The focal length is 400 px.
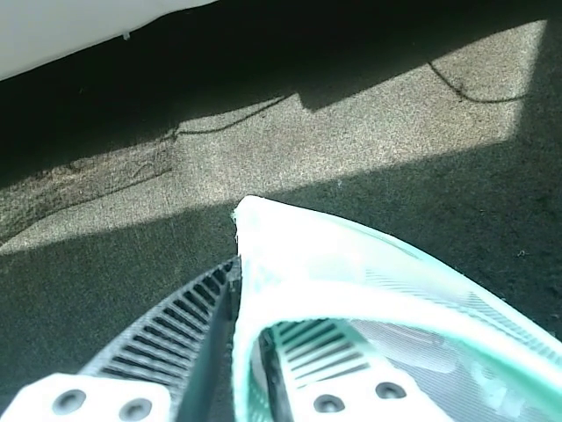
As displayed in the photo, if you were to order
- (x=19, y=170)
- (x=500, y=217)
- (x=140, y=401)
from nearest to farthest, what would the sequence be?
(x=140, y=401)
(x=500, y=217)
(x=19, y=170)

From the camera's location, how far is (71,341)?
1.187ft

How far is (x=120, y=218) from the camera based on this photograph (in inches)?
14.80

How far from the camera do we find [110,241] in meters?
0.373

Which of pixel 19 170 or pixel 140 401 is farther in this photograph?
pixel 19 170

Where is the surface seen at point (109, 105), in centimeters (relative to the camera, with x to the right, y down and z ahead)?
(-16.3, -9.9, 39.2)

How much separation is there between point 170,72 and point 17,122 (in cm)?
16.3

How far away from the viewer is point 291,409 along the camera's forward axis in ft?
0.252

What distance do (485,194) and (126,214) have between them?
1.007 ft

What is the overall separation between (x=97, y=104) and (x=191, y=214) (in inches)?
5.93

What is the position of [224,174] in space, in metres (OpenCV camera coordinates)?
(-0.046, -0.029, 0.358)

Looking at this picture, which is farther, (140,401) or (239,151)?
(239,151)

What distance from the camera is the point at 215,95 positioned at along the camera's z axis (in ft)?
1.229

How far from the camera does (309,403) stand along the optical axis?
0.247 ft

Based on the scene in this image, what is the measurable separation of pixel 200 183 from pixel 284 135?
0.088 meters

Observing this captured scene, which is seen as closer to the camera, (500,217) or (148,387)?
(148,387)

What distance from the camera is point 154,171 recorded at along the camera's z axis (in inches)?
14.81

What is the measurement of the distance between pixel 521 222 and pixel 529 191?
2.4cm

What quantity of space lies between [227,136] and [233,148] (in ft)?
0.041

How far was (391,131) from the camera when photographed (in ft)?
1.065

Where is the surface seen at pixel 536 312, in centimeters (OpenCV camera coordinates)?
(17.8, 7.2, 27.0)

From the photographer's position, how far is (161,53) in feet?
1.244

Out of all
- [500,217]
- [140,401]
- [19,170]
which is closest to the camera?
[140,401]
